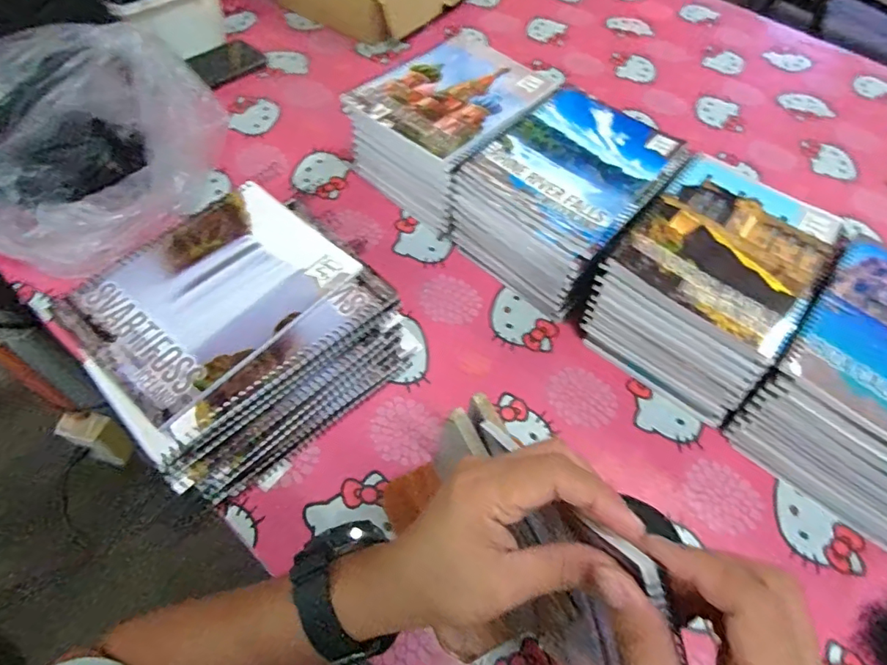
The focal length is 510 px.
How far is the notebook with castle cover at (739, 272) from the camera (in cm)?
46.5
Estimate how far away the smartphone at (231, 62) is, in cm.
74.5
